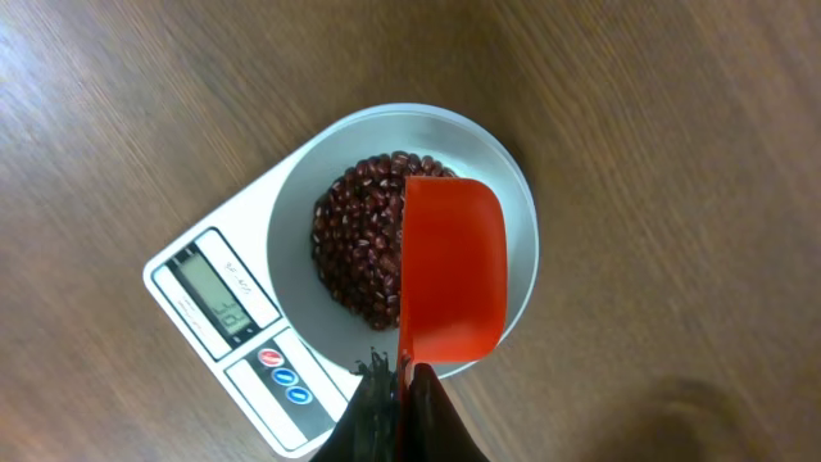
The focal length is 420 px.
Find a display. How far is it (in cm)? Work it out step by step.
Pixel: (203, 280)
Edge pixels: (187, 258), (241, 329)
Size in the image = sqrt((241 - 187)^2 + (329 - 258)^2) = 89 px
True size ≈ 5.3 cm
Distance = focal length * true size / size in the image = 420 * 5.3 / 89 = 25.0 cm
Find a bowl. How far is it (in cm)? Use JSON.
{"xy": [420, 128], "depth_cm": 21.8}
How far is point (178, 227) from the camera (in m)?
0.264
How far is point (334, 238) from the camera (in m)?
0.215
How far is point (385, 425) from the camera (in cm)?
6.7
